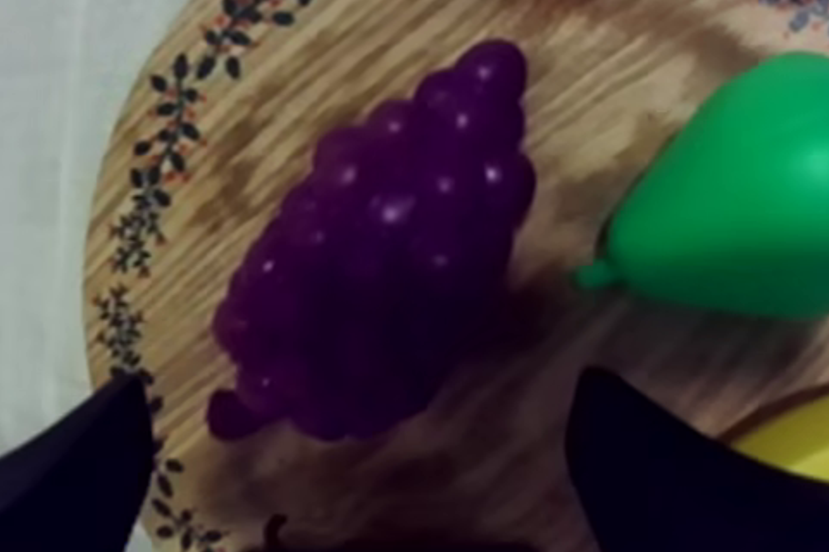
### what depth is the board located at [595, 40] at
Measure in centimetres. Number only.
18.5

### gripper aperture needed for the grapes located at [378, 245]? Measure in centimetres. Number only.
6.3

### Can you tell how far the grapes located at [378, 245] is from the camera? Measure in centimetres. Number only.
16.3

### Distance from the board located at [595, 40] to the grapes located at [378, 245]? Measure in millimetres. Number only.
95

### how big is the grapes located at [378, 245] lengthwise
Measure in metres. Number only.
0.120

